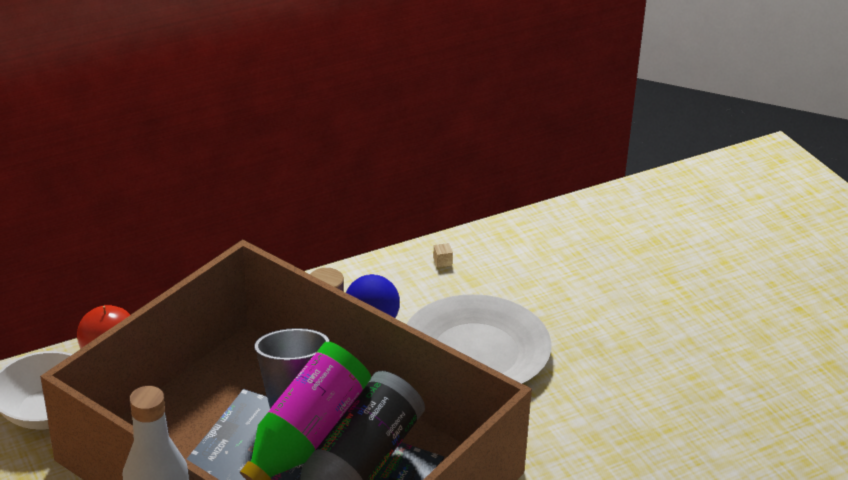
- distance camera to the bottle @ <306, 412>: 1.51 m.
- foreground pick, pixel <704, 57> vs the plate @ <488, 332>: The plate @ <488, 332>.
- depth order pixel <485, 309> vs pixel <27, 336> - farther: Pixel <27, 336>.
